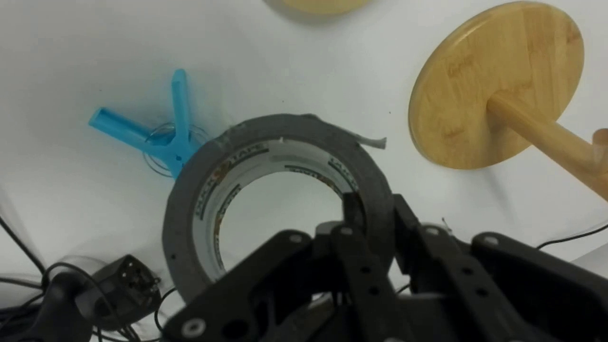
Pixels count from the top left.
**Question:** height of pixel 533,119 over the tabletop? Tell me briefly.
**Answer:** Measured up from the tabletop, pixel 533,119 is at 0.067 m.

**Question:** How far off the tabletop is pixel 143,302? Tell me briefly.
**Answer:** Relative to the tabletop, the height of pixel 143,302 is 0.045 m.

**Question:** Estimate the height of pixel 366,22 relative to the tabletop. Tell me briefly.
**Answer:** Pixel 366,22 is 0.000 m above the tabletop.

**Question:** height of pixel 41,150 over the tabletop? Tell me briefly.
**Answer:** Measured up from the tabletop, pixel 41,150 is at 0.000 m.

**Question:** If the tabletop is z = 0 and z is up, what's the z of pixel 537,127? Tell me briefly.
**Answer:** Measured up from the tabletop, pixel 537,127 is at 0.075 m.

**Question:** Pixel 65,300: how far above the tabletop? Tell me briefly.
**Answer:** Pixel 65,300 is 0.029 m above the tabletop.

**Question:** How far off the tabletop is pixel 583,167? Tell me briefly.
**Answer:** Measured up from the tabletop, pixel 583,167 is at 0.131 m.

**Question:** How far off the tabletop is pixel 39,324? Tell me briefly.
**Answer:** Measured up from the tabletop, pixel 39,324 is at 0.043 m.

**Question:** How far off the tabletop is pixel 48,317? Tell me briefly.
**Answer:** Relative to the tabletop, the height of pixel 48,317 is 0.039 m.

